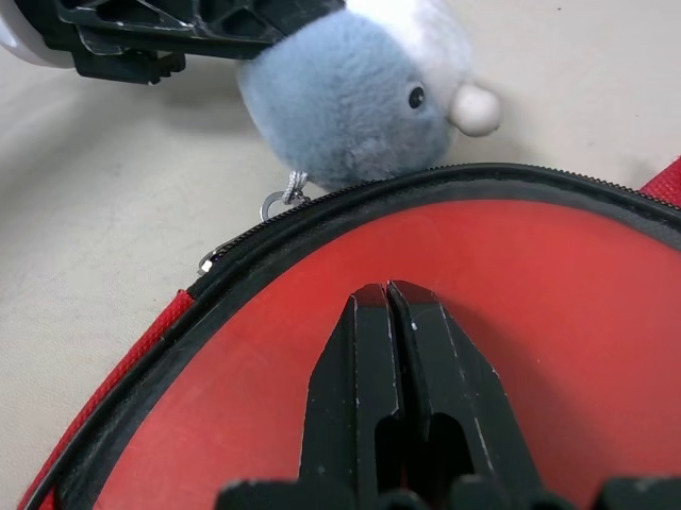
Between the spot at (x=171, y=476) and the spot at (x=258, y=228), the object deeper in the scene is the spot at (x=258, y=228).
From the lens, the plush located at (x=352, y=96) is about 11.0 cm away.
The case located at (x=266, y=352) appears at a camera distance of 10.0 cm.
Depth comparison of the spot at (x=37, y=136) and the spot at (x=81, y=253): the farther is the spot at (x=37, y=136).
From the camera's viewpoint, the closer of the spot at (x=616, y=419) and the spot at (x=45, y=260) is the spot at (x=616, y=419).
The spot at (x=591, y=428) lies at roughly 8.9 cm from the camera.
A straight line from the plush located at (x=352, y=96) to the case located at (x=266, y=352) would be 6.9 cm long.
